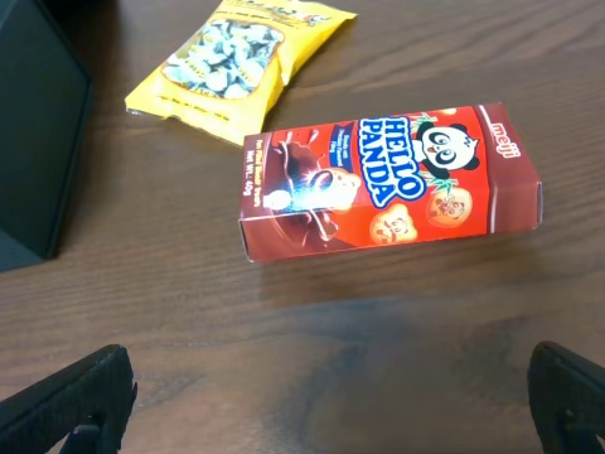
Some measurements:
How far does the camera sit from the yellow packet? Roughly is fine.
=> About 28 centimetres.
From the image, estimate how long the red Hello Panda box really is. Roughly is fine.
=> About 14 centimetres.
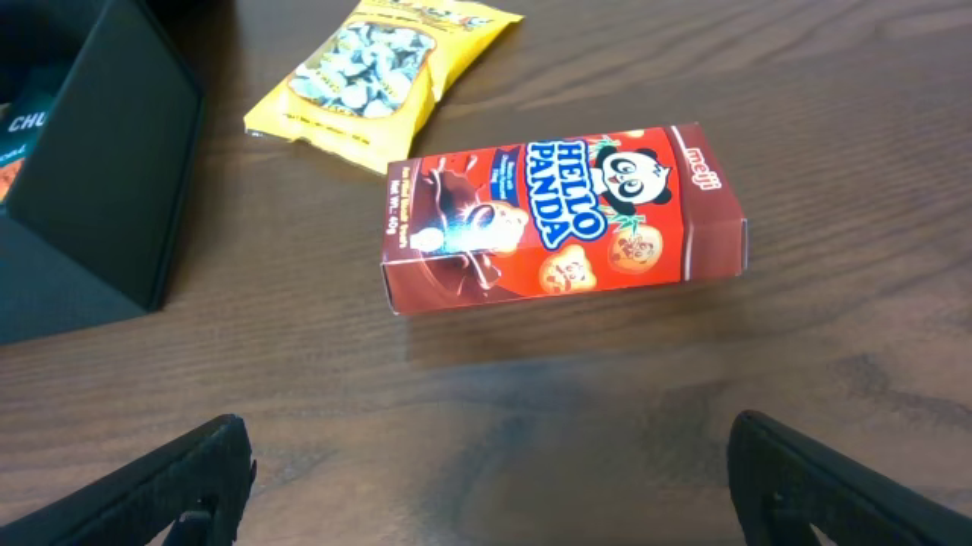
How far does the camera sit from the yellow packet? Roughly is fine.
=> About 28 centimetres.
From the image, estimate how long the Hello Panda box really is. Roughly is fine.
=> About 14 centimetres.
